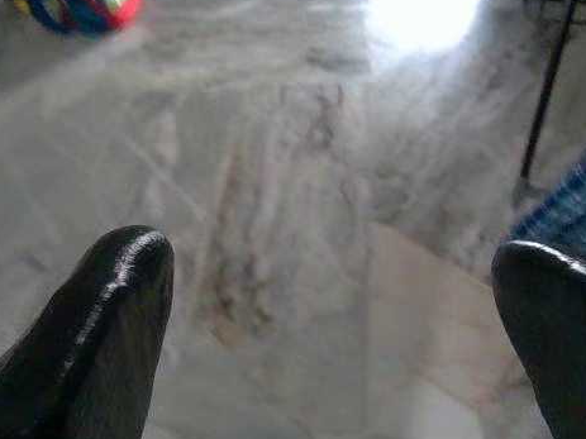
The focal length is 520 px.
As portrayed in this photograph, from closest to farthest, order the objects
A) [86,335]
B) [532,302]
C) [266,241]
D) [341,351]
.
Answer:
1. [86,335]
2. [532,302]
3. [341,351]
4. [266,241]

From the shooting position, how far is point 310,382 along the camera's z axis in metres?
0.824

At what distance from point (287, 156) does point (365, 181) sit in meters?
0.187

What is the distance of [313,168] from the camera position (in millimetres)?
1115

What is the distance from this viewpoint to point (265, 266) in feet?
3.167

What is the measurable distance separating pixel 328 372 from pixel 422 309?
0.197 m

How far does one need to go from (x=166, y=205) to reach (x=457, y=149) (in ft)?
2.086

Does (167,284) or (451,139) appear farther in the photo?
(451,139)

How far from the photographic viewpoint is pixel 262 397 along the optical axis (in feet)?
2.681

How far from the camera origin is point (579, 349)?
0.075m

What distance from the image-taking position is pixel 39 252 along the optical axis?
3.366ft

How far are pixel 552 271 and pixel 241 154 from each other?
1104 mm

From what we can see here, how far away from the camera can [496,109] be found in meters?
1.191

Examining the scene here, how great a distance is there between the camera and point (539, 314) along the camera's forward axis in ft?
0.281

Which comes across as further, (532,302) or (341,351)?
(341,351)

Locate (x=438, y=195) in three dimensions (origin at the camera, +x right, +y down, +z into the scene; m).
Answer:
(0.297, -0.047, 1.037)

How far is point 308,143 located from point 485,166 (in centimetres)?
38.6

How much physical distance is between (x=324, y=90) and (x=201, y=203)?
447 mm

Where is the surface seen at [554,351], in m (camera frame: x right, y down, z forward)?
(0.042, 0.021, 0.081)

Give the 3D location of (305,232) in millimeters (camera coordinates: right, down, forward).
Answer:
(27, 26, 1007)

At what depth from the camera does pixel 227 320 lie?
2.955ft

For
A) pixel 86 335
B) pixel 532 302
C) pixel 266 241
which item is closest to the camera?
pixel 86 335

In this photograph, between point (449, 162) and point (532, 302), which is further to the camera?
point (449, 162)
